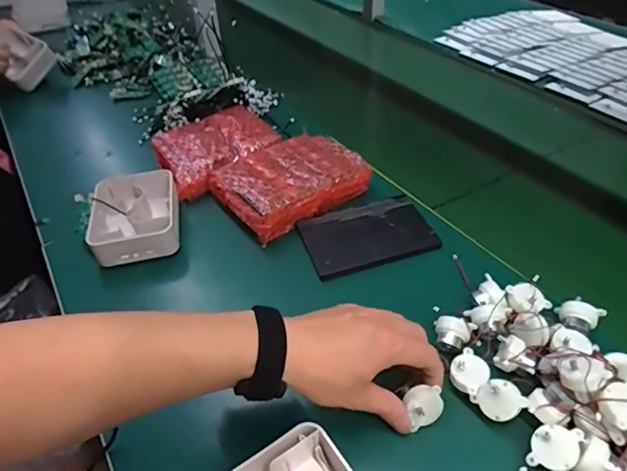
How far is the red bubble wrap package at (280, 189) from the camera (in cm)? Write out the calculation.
Opposite edges: (234, 214), (354, 151)
True size ~ 18.0 cm
Size in the image = sqrt((354 - 234)**2 + (214 - 151)**2) = 136 px
Focal length ~ 470 px
Distance = focal length * true size / size in the image = 470 * 18.0 / 136 = 62.2 cm
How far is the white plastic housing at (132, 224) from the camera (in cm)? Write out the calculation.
Opposite edges: (132, 173), (132, 263)
True size ~ 11.3 cm
Size in the image = 263 - 173 = 90 px
Distance = focal length * true size / size in the image = 470 * 11.3 / 90 = 59.0 cm
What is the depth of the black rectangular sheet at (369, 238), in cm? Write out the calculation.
Opposite edges: (307, 252), (424, 219)
True size ~ 14.7 cm
Size in the image = sqrt((424 - 307)**2 + (252 - 219)**2) = 122 px
Distance = focal length * true size / size in the image = 470 * 14.7 / 122 = 56.6 cm
